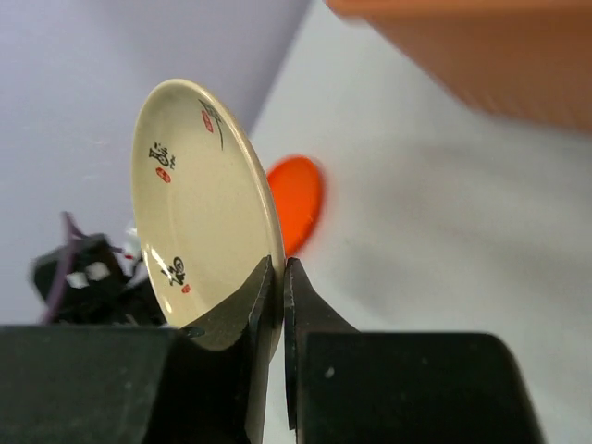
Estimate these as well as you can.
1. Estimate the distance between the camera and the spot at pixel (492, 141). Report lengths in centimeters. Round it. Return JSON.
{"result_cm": 30}
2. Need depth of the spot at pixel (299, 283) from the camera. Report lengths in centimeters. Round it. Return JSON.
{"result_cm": 11}
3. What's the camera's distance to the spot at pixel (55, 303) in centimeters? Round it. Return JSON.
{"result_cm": 31}
